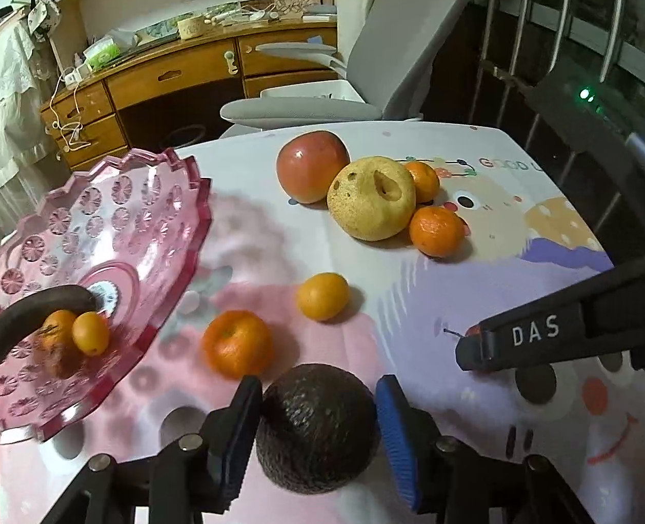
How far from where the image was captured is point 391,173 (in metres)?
0.235

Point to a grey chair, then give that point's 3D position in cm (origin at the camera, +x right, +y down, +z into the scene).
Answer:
(367,59), at (10.8, -48.7, 63.7)

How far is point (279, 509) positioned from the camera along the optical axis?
0.138 metres

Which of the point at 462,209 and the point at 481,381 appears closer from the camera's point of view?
the point at 481,381

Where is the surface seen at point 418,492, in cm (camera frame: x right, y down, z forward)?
(2.2, 5.1, 5.5)

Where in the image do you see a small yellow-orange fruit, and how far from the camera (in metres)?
[91,333], 0.183 metres

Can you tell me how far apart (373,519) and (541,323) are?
0.475ft

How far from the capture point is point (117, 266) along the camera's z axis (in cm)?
25.8

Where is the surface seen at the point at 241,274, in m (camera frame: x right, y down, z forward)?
(-0.064, 0.009, 0.248)

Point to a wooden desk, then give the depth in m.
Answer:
(173, 75), 0.870 m

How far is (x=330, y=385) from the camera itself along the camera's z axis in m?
0.106

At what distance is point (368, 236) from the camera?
0.791 feet

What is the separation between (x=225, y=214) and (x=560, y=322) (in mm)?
285

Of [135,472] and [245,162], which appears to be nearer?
[135,472]

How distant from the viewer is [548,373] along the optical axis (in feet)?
0.596

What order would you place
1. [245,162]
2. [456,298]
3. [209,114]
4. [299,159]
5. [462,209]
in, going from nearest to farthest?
[456,298]
[299,159]
[462,209]
[245,162]
[209,114]

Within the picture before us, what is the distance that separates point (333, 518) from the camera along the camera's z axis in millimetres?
134

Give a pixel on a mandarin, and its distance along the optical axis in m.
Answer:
(55, 330), 0.178 m

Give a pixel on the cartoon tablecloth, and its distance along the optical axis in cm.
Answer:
[495, 275], 24.0 cm

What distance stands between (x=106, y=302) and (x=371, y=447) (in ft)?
0.818

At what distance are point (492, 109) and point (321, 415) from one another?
0.768 meters

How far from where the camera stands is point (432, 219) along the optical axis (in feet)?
0.755

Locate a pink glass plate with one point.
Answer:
[111, 223]
